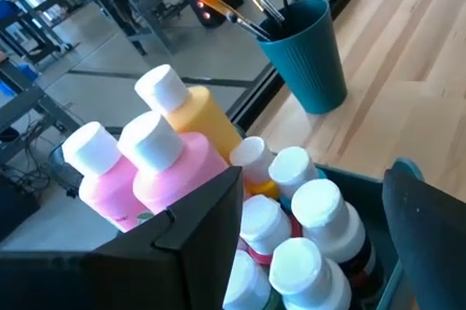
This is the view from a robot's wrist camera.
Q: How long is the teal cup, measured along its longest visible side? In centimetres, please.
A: about 12.1 cm
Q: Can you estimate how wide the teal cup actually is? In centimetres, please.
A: about 6.8 cm
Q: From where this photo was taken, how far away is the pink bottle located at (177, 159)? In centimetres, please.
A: about 17.9 cm
